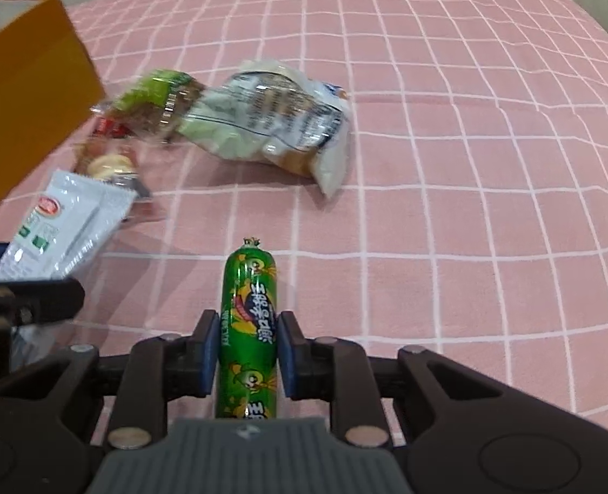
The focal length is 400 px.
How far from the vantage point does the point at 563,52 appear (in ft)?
1.038

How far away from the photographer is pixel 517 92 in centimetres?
28.1

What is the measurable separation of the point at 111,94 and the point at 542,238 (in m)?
0.350

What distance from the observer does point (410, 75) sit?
0.967 ft

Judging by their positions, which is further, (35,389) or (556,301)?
(556,301)

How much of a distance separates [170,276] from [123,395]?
15.6 centimetres

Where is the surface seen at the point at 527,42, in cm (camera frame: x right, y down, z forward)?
(23.0, -19.5, 32.2)

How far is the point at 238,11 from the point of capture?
1.234ft

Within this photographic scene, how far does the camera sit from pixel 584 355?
0.577ft

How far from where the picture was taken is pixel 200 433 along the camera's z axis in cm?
5.7

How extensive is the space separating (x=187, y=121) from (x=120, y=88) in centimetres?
15.2

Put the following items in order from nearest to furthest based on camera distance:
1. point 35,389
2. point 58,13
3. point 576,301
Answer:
1. point 35,389
2. point 576,301
3. point 58,13

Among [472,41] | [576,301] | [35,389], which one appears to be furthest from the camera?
[472,41]

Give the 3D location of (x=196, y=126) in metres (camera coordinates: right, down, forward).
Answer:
(-0.059, -0.068, 0.215)

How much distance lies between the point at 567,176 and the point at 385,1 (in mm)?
270

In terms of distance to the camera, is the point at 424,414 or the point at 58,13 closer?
the point at 424,414

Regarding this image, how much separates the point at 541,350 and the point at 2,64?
0.381m

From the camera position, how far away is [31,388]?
67 mm

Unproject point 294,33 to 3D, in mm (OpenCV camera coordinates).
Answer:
(-4, -197, 340)

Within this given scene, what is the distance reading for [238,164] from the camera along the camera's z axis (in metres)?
0.255

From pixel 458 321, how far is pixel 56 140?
1.039 feet

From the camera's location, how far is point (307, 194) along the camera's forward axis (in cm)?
23.7

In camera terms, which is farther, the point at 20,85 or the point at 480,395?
the point at 20,85
